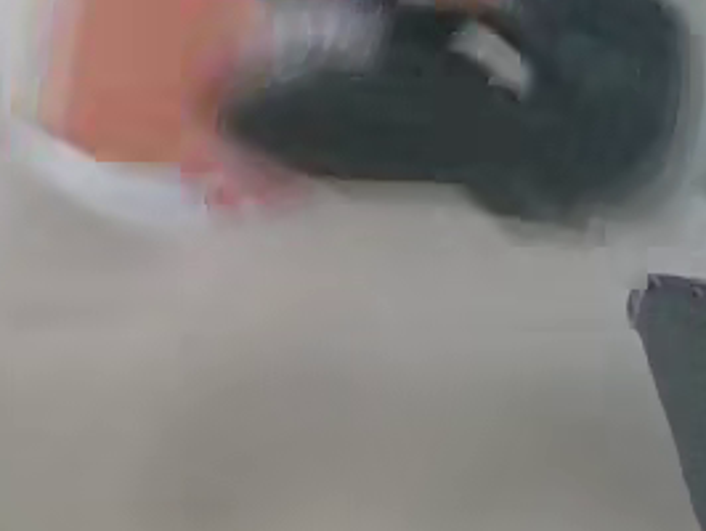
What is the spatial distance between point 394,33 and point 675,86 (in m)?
0.063

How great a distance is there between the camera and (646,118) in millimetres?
244

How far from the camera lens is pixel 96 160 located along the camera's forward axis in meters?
0.238

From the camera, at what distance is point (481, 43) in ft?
0.801

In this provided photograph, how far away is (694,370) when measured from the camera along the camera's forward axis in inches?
3.79

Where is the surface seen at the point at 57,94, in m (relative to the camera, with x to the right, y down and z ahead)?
(-0.069, -0.040, 0.235)

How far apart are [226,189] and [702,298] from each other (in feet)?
0.540

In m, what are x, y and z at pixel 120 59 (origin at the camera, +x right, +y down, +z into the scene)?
(-0.051, -0.045, 0.224)

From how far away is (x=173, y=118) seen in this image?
23.1 centimetres

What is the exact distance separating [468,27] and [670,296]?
0.502ft

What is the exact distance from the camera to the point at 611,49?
0.242 m

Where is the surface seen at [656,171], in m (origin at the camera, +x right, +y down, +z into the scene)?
(0.067, -0.021, 0.248)

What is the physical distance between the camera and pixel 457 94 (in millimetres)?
235

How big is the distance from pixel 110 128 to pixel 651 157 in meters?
0.122

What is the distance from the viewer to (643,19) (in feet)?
0.789

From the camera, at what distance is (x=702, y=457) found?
95 mm
